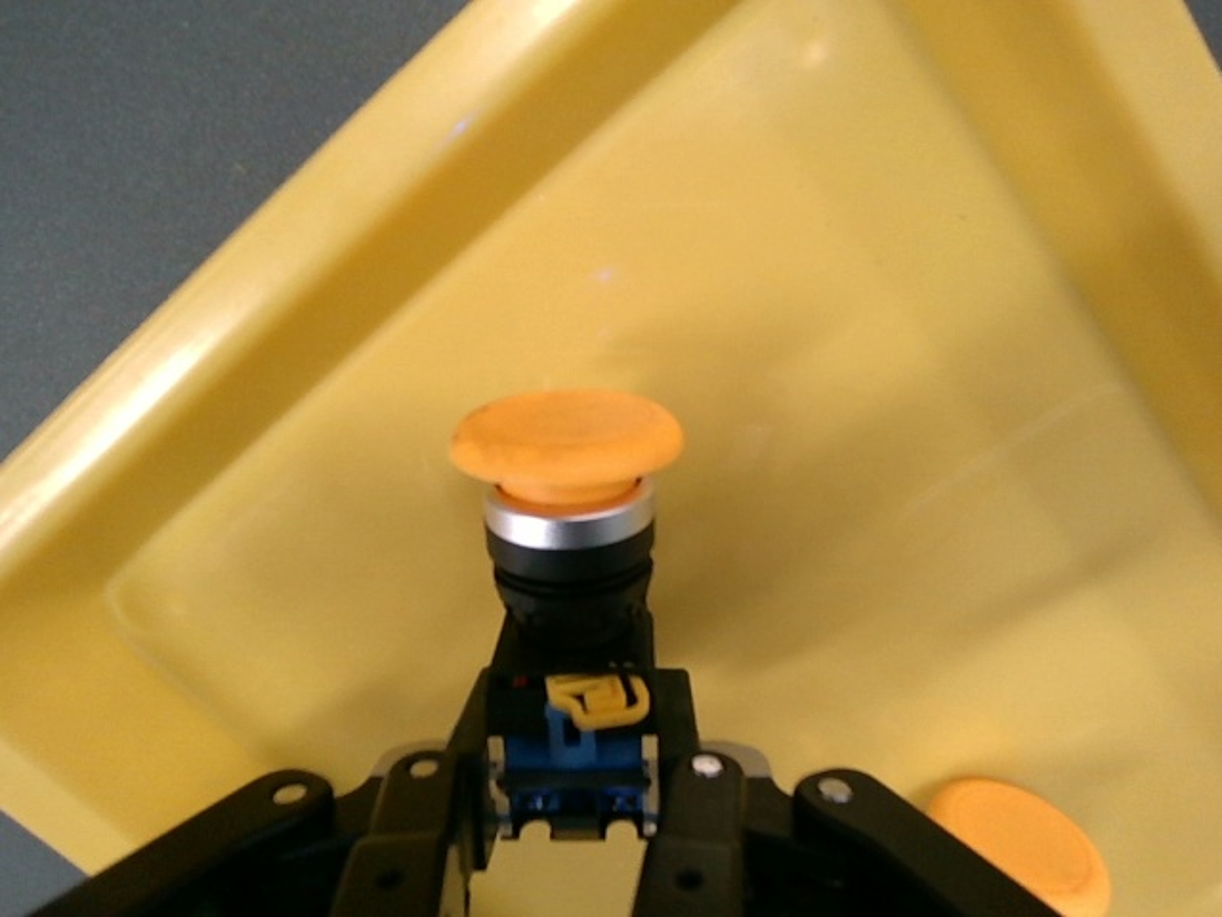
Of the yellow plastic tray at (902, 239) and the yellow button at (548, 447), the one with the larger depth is the yellow plastic tray.
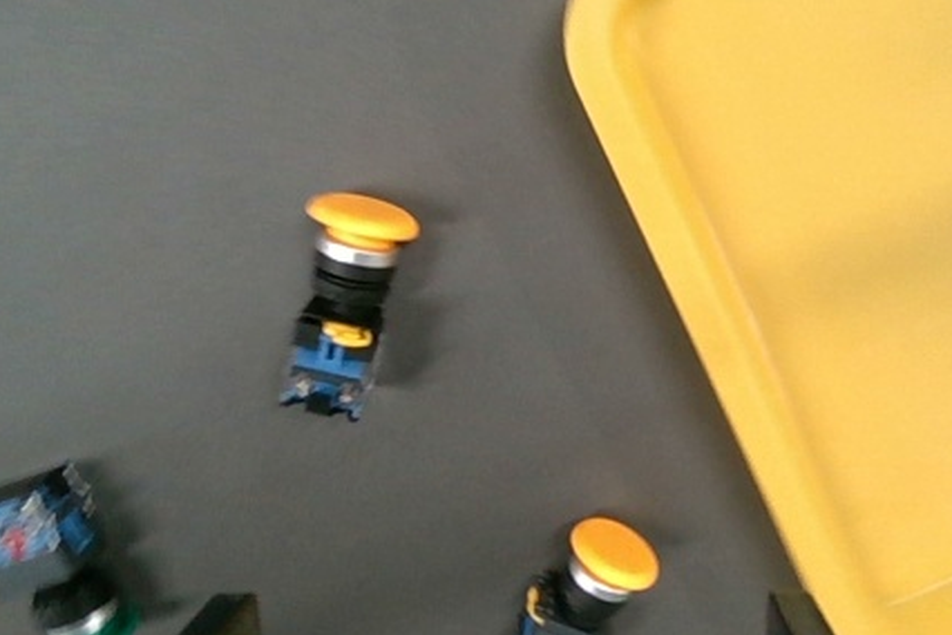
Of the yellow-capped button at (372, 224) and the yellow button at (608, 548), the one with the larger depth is the yellow button.
